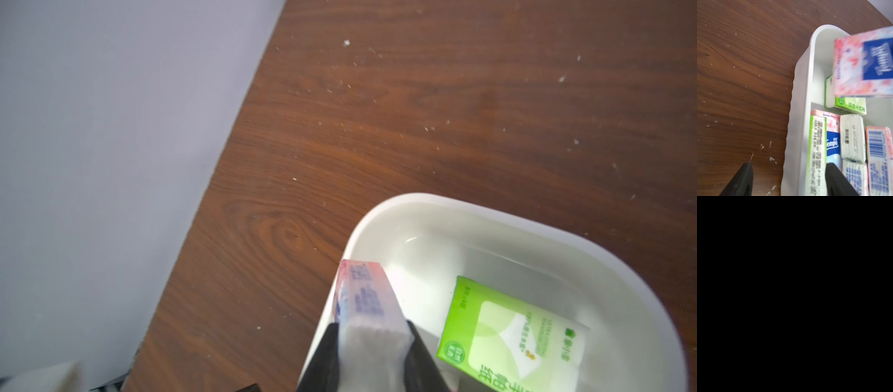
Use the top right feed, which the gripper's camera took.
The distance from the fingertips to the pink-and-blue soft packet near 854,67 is 0.09 m.
